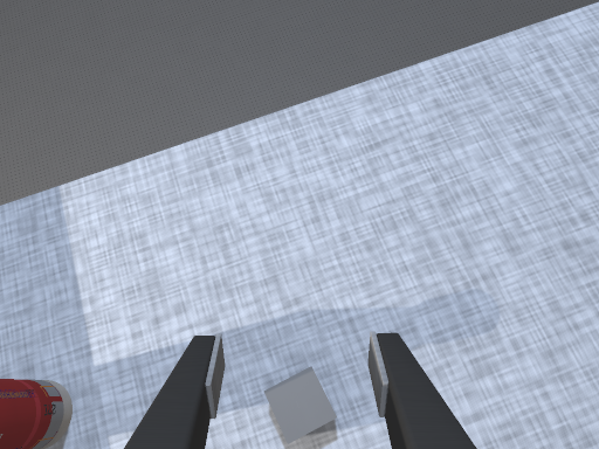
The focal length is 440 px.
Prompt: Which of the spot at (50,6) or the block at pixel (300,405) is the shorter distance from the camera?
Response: the block at pixel (300,405)

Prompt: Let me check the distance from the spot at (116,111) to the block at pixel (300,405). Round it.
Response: 1.17 m

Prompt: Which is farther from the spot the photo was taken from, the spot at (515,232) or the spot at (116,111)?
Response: the spot at (116,111)

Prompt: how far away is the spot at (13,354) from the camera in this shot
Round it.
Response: 0.41 m

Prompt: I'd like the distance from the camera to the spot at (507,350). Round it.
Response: 0.40 m

